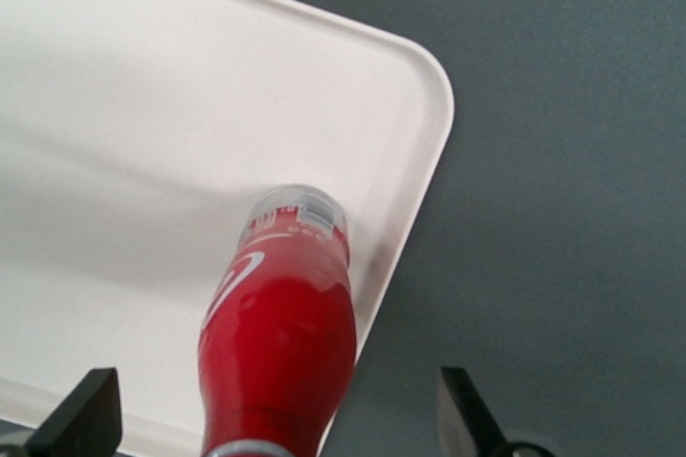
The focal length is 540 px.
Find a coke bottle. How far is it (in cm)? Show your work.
Location: (280, 333)
Opposite edges: (199, 352), (352, 368)
Size in the image = √((352 − 199)² + (368 − 352)²) = 154 px
Physical size ≈ 4.5 cm
Depth = focal length × physical size ÷ size in the image = 540 × 4.5 ÷ 154 = 15.8 cm
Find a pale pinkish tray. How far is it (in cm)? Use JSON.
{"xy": [63, 137], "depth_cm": 26.8}
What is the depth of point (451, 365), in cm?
30.6
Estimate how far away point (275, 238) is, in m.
0.20
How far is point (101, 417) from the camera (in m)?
0.13
